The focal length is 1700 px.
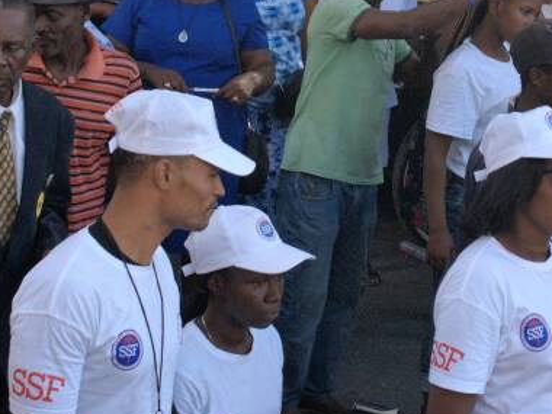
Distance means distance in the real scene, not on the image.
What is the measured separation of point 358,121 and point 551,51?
1.22 m

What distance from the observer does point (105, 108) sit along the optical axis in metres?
5.28

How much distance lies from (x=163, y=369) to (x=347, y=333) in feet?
9.85

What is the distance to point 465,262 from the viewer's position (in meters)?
3.77

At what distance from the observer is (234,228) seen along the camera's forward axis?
4.24 m

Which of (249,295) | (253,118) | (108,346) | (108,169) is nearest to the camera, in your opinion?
(108,346)

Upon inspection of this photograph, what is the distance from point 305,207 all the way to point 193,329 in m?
1.95

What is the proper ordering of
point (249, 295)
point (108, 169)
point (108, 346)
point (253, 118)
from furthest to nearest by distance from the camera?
point (253, 118) → point (108, 169) → point (249, 295) → point (108, 346)

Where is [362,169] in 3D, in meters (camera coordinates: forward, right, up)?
(6.06, 0.31, 0.13)

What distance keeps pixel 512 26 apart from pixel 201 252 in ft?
6.10

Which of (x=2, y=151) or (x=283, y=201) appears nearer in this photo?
(x=2, y=151)

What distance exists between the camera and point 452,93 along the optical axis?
5.76 meters

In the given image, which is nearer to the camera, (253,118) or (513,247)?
(513,247)

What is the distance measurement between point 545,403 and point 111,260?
1.04 metres

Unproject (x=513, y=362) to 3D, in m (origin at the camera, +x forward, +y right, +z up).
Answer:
(3.72, 0.52, -0.34)

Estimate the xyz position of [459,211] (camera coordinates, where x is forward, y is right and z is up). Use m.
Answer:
(5.98, 0.65, -0.02)

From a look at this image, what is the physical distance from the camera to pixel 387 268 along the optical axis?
27.1 ft

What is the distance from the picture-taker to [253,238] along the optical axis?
4.23 m

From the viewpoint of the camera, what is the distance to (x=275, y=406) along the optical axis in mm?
4177

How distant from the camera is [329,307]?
6.38 m

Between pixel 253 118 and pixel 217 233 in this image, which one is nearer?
pixel 217 233

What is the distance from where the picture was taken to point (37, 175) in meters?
4.73

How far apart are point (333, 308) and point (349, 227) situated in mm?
341
